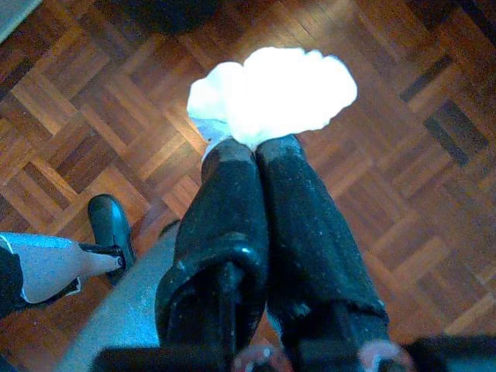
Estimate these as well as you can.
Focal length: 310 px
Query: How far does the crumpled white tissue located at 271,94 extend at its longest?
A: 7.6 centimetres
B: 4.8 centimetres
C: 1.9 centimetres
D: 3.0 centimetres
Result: B: 4.8 centimetres
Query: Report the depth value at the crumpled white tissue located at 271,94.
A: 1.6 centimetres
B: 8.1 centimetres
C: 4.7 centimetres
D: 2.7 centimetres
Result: B: 8.1 centimetres
